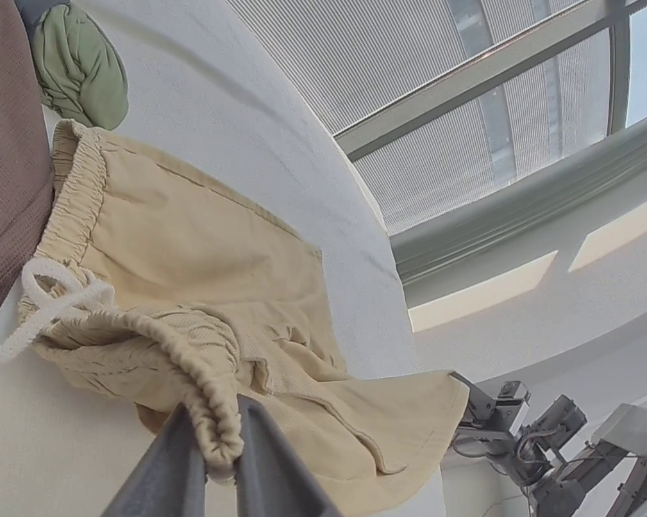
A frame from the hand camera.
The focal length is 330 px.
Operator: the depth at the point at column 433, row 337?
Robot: About 218 centimetres.
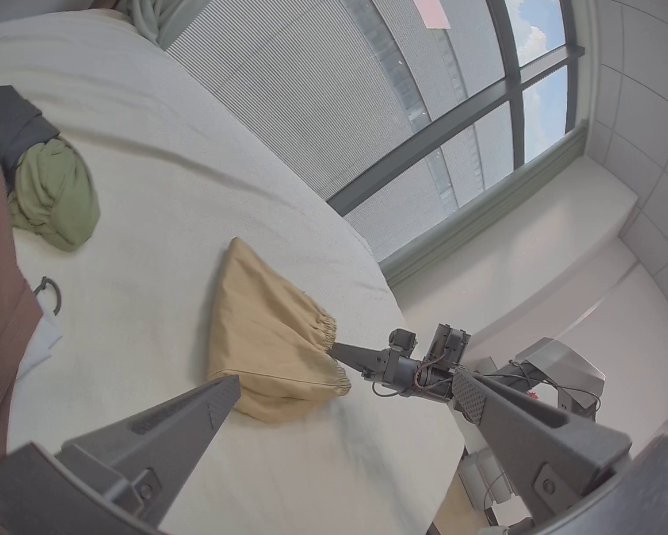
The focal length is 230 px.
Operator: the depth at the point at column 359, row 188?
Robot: About 144 centimetres.
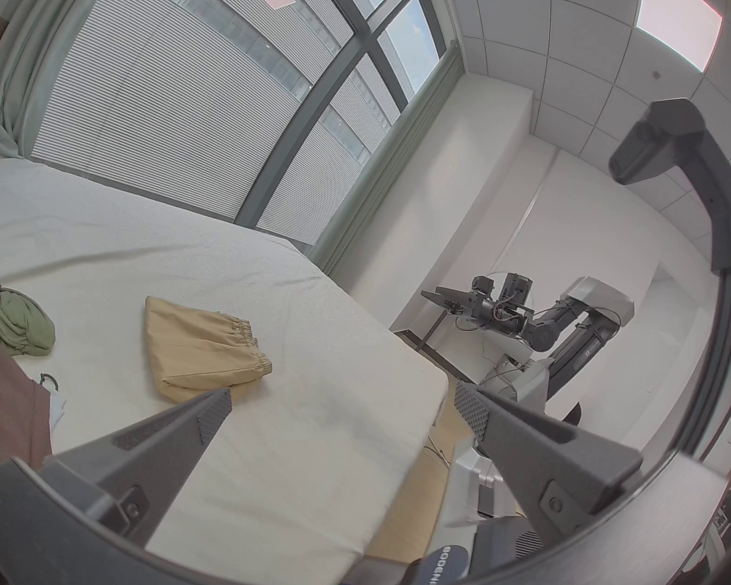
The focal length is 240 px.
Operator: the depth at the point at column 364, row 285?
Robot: About 237 centimetres.
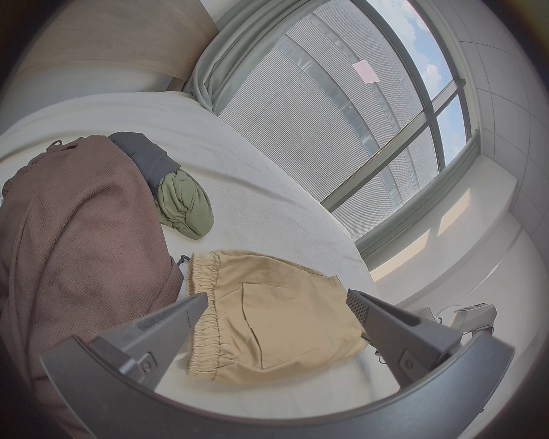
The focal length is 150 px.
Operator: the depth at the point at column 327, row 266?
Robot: About 54 centimetres.
